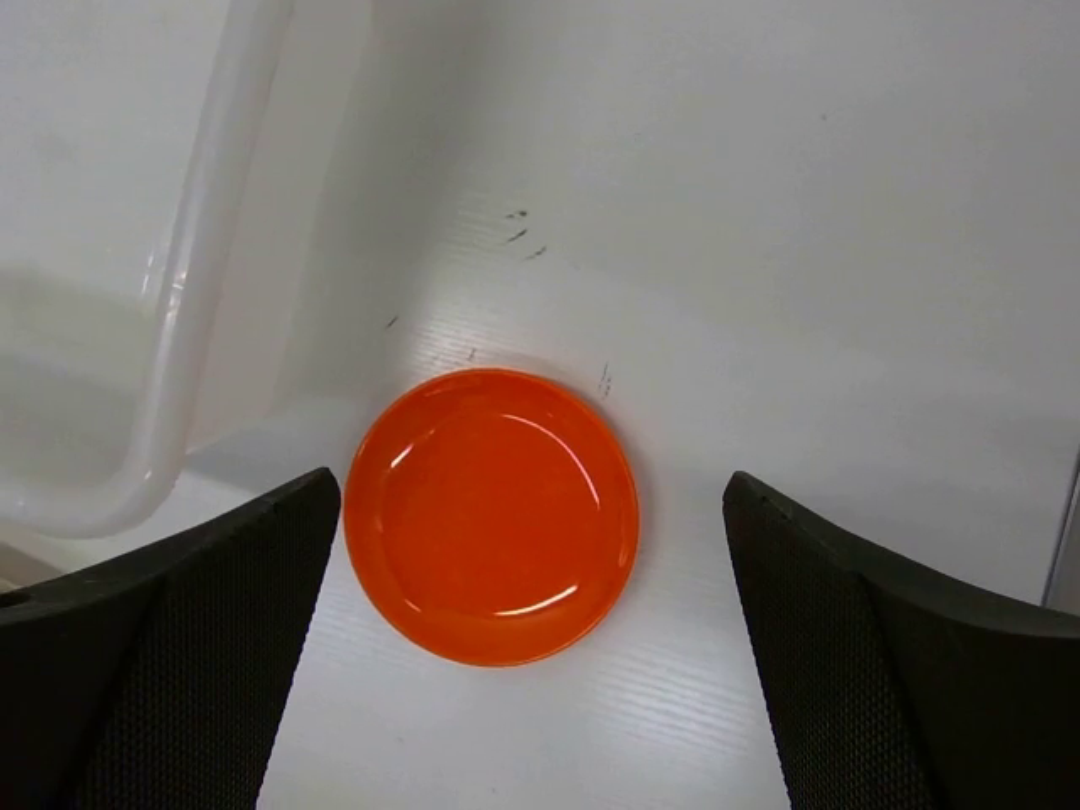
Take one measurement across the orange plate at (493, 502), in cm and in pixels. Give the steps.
Physical size ≈ 15.1 cm
Edges: (491, 370), (491, 665)
Size in pixels = 665 − 370 = 295 px
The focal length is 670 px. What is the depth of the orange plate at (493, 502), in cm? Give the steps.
Distance from the camera = focal length × physical size / size in pixels = 670 × 15.1 / 295 = 34.3 cm
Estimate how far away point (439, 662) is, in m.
0.355
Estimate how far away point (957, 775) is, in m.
0.066
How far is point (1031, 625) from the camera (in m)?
0.067
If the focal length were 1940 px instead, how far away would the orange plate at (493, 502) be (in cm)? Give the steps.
Distance from the camera = focal length × physical size / size in pixels = 1940 × 15.1 / 295 = 99.3 cm
